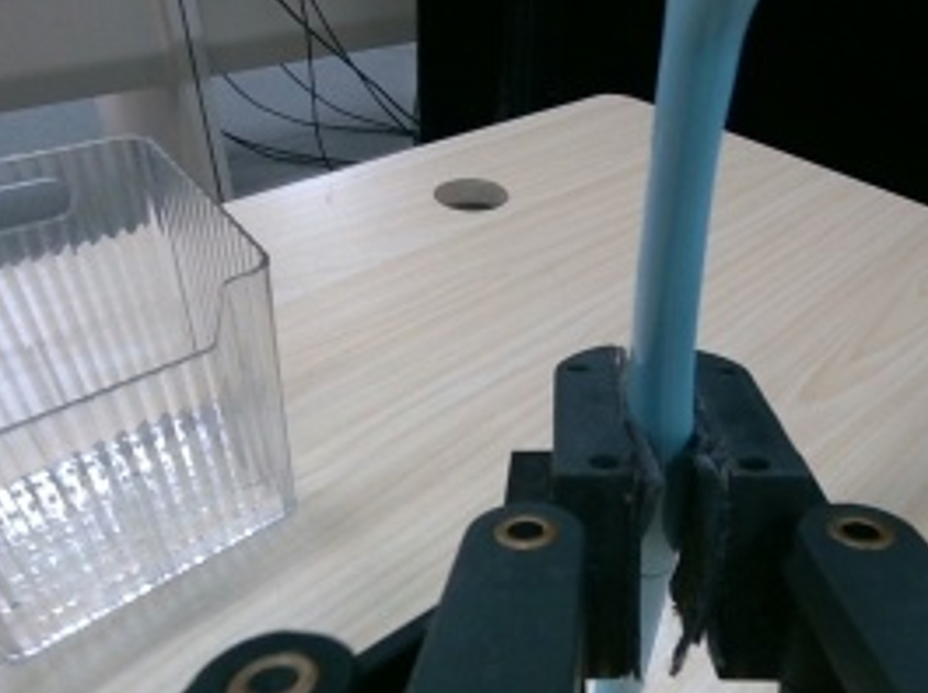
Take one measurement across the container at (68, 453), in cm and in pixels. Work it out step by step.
Physical size ≈ 14.8 cm
Edges: (31, 156), (84, 625)
Size in pixels = sqrt((84 - 31)^2 + (625 - 156)^2) = 472 px
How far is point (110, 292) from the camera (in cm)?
27.0
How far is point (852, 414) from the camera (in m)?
0.357
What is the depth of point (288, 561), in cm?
26.2
